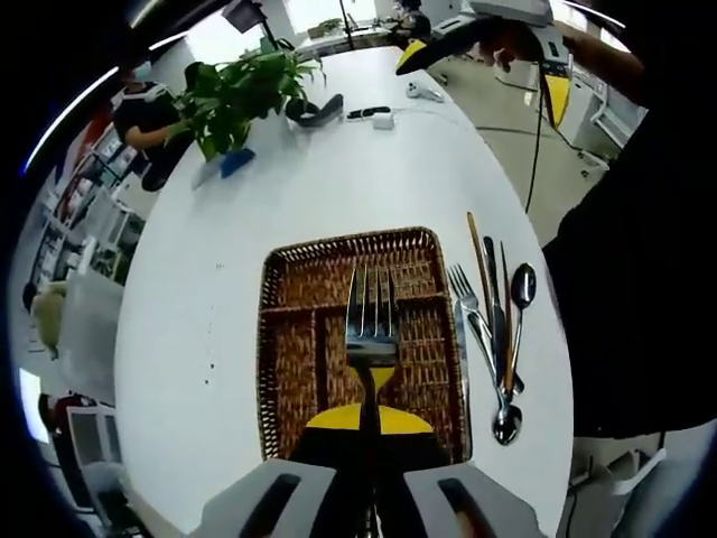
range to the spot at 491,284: 31.3 cm.
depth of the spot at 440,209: 37.3 cm.
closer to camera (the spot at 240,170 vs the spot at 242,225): The spot at 242,225.
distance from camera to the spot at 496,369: 27.1 cm.
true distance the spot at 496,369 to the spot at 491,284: 12.2 cm.
